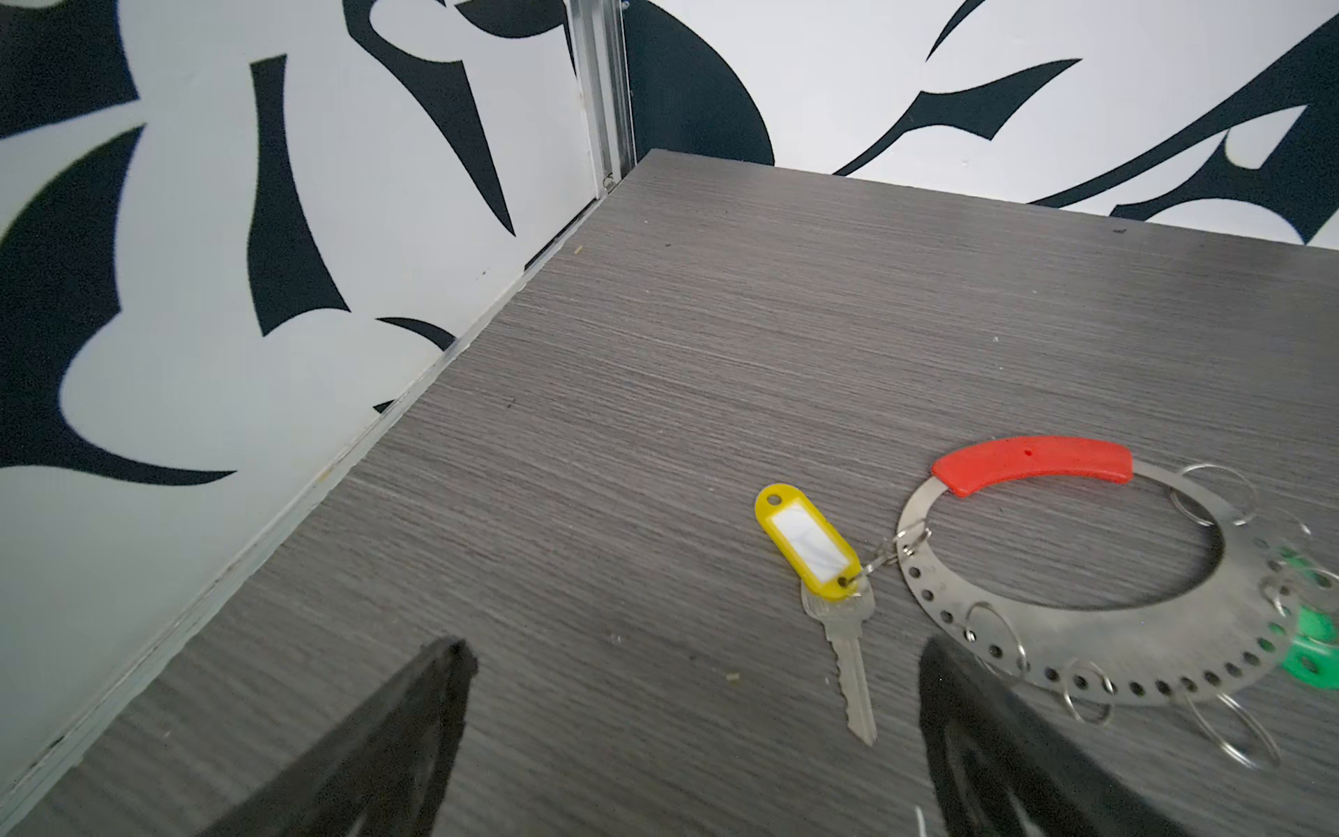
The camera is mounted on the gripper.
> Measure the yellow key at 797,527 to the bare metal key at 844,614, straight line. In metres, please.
Roughly 0.033 metres.
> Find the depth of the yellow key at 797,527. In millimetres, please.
That's 184 millimetres.
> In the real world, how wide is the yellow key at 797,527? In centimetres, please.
Something like 2.2 centimetres.
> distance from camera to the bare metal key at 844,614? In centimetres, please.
That's 16.4 centimetres.
